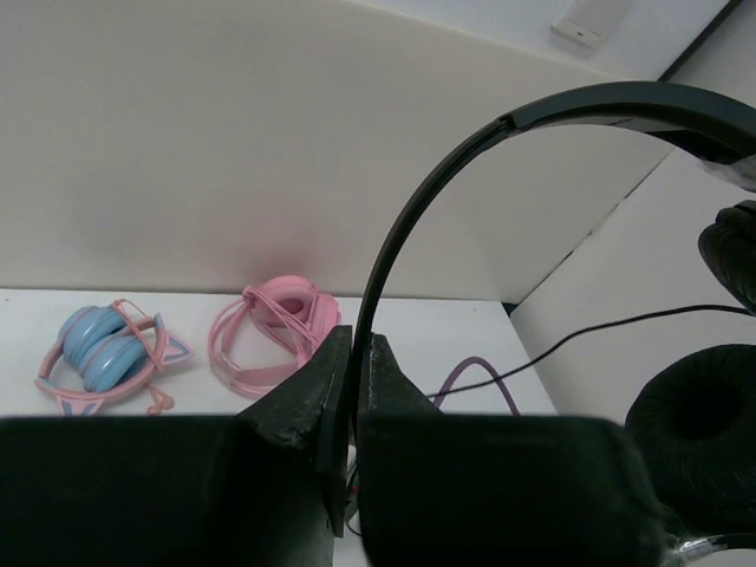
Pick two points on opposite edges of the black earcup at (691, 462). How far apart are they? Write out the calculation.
True span ≈ 5.7 cm
Endpoints: (691, 354), (691, 528)
Span in pixels = 528 − 354 = 174 px
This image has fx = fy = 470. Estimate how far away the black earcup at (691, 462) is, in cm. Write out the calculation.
Depth = focal length × true span / span in pixels = 470 × 5.7 / 174 = 15.4 cm
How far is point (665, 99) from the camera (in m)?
0.11
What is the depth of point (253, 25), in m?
0.45
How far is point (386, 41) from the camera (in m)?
0.50
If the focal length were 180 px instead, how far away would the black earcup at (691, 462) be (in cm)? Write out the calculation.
Depth = focal length × true span / span in pixels = 180 × 5.7 / 174 = 5.9 cm
